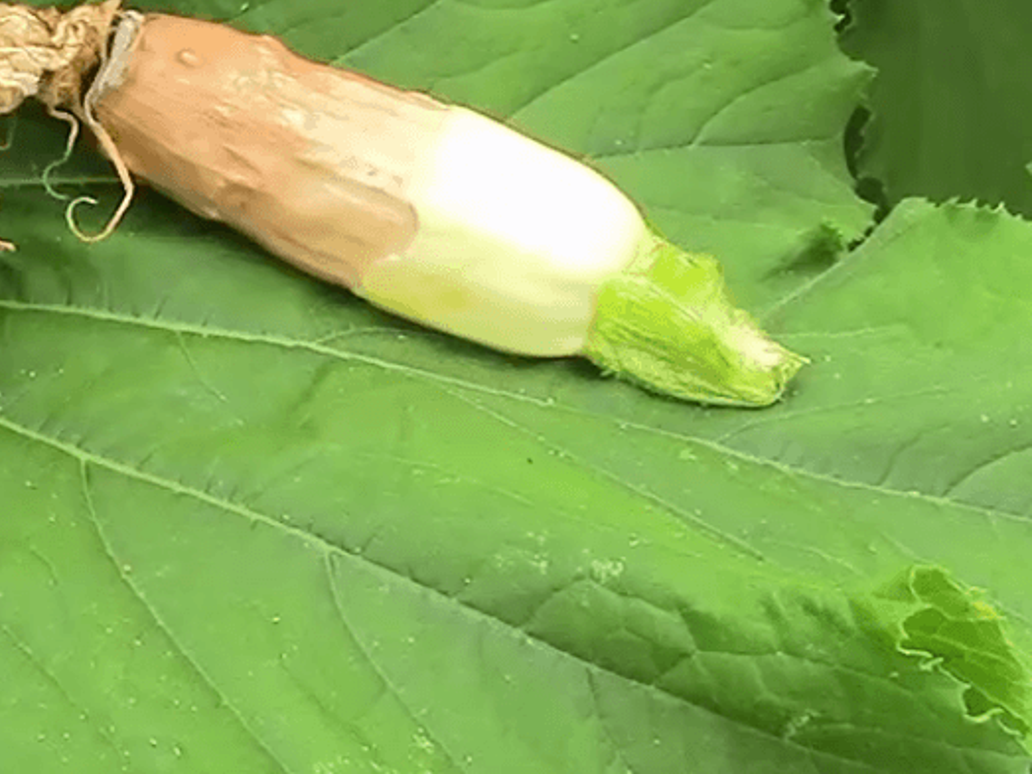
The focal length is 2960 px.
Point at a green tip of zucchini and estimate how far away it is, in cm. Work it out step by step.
Pixel: (685, 332)
Endpoints: (600, 287), (784, 387)
Apparent size = √((784 - 600)² + (387 - 287)²) = 209 px
Real size ≈ 2.8 cm
Depth = focal length · real size / apparent size = 2960 · 2.8 / 209 = 39.7 cm
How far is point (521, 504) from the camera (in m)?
0.37
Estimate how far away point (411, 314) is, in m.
0.40
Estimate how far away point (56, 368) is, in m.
0.40
